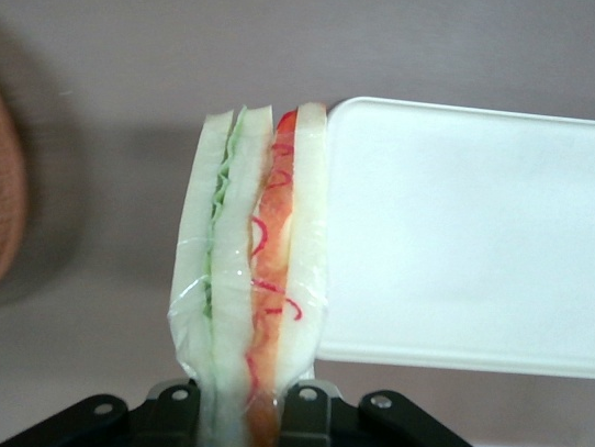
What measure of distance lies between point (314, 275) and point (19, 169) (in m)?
0.308

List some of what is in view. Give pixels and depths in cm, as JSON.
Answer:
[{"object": "sandwich", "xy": [251, 283], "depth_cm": 12.8}]

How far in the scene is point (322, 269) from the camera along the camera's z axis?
0.432ft

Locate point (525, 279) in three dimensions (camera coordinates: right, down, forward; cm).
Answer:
(22.9, 5.6, 43.5)

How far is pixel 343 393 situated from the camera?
1.561 ft

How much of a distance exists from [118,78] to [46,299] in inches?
9.29

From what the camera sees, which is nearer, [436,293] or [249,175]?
[249,175]

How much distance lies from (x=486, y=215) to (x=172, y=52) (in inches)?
12.70

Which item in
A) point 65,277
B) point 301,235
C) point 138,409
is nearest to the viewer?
point 138,409

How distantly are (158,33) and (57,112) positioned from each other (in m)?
0.115

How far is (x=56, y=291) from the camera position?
422mm

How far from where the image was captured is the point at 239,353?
0.120 m

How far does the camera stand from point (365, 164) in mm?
389

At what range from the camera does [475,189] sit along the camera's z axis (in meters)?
0.403

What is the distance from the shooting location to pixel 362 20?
35.5cm

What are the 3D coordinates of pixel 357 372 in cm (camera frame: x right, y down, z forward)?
(6.5, 16.3, 46.8)

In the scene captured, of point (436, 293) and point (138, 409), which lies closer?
point (138, 409)

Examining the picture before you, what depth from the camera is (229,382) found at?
11.6 centimetres
